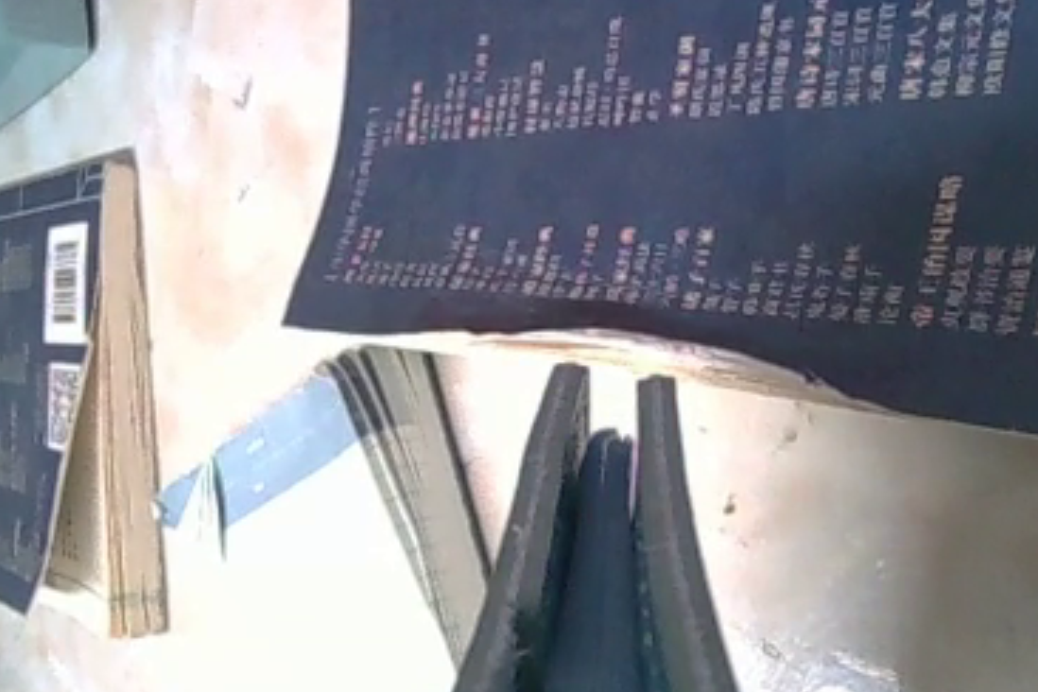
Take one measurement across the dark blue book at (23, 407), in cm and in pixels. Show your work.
Actual size ≈ 12.9 cm
Edge pixels: (11, 185), (35, 596)
Apparent size = √((35 − 11)² + (596 − 185)²) = 412 px
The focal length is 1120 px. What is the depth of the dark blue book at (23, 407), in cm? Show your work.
Depth = focal length × actual size / apparent size = 1120 × 12.9 / 412 = 35.1 cm
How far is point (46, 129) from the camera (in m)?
0.34
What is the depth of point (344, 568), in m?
0.22
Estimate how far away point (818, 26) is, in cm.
13.3
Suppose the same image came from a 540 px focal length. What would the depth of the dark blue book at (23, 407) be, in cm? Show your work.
Depth = focal length × actual size / apparent size = 540 × 12.9 / 412 = 16.9 cm
